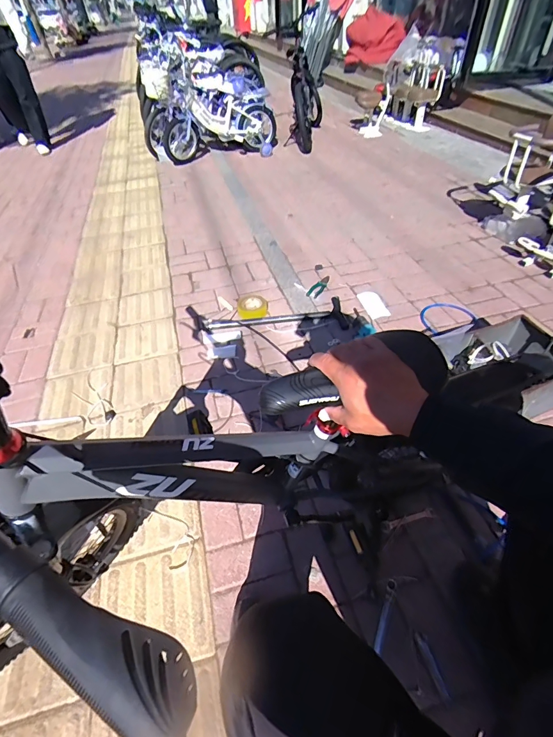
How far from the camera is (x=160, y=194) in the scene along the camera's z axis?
2.554 metres

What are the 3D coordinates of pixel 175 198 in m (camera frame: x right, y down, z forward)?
(-0.668, -1.125, 2.495)

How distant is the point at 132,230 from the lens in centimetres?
222.1

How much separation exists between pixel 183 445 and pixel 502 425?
0.388 meters

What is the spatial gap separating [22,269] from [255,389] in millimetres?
1484

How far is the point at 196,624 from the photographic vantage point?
2.692 ft

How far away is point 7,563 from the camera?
0.214 m

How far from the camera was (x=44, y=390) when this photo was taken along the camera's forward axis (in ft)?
4.361

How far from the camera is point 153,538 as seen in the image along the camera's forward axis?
955mm

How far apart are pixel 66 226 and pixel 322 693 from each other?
2.565 m

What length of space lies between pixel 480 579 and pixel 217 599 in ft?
1.874

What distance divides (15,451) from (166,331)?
3.947 ft

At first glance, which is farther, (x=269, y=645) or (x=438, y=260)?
(x=438, y=260)

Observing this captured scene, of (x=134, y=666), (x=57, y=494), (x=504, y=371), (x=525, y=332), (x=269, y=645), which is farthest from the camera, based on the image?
(x=525, y=332)

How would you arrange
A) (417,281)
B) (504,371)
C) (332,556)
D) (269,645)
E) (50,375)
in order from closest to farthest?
(269,645)
(504,371)
(332,556)
(50,375)
(417,281)

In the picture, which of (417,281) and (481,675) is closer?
(481,675)

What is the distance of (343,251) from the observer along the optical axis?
1.893 m

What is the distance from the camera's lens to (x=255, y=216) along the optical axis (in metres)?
2.188

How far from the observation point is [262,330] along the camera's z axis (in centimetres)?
151.1

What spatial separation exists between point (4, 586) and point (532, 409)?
48.92 inches

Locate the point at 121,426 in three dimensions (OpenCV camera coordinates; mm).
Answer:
(-500, 187, 1215)

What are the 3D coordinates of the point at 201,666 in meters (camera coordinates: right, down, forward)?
(-0.154, 0.610, 0.769)

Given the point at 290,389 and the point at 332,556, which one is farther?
the point at 332,556
